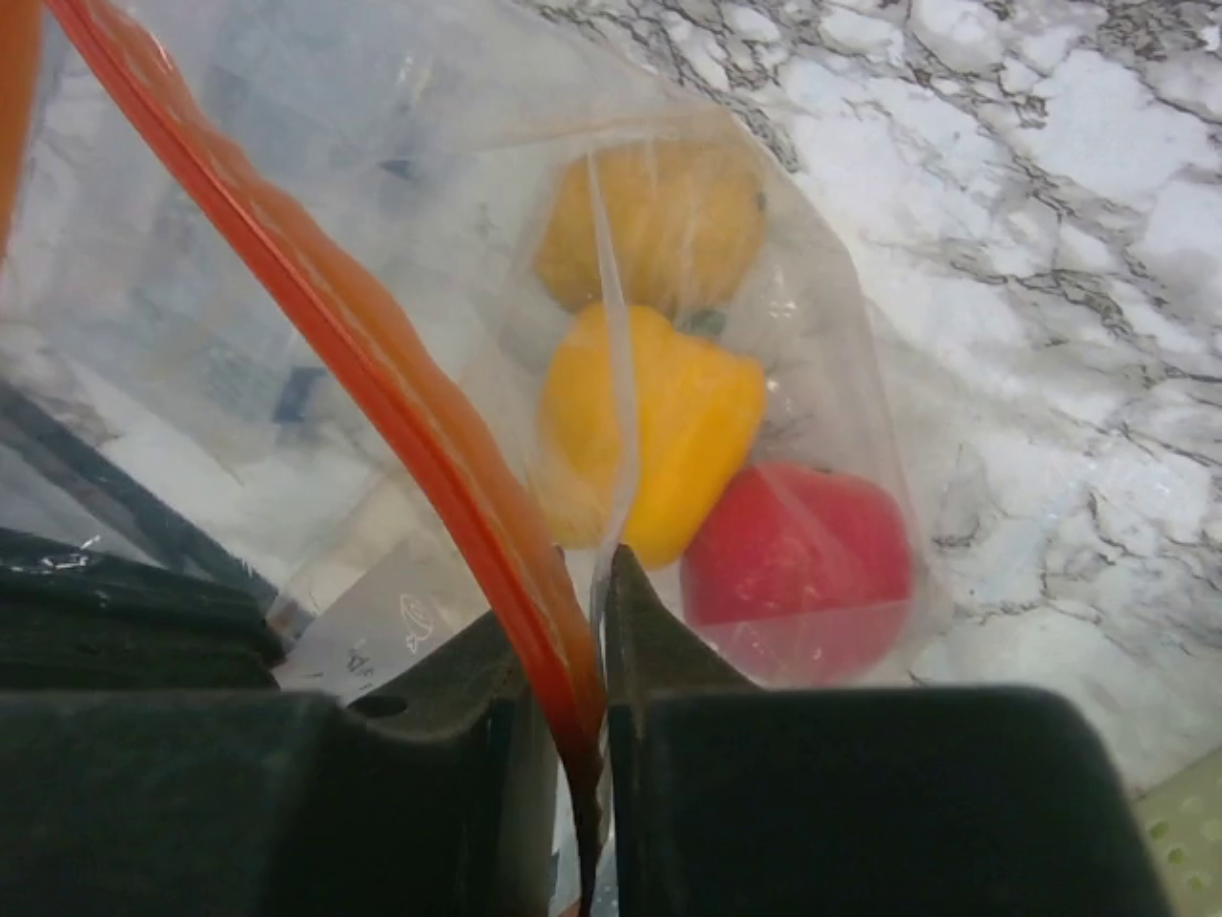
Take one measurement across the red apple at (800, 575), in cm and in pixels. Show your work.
Actual size: about 7.3 cm
Endpoints: (685, 554), (910, 597)
Apparent size = sqrt((910 - 685)^2 + (597 - 554)^2) = 229 px
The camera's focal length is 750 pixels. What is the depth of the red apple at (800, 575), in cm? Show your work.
Distance from the camera = focal length * actual size / apparent size = 750 * 7.3 / 229 = 23.9 cm
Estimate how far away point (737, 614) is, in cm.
22.9
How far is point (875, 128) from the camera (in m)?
0.288
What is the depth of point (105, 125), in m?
0.378
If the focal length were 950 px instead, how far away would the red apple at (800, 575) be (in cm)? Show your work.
Distance from the camera = focal length * actual size / apparent size = 950 * 7.3 / 229 = 30.3 cm
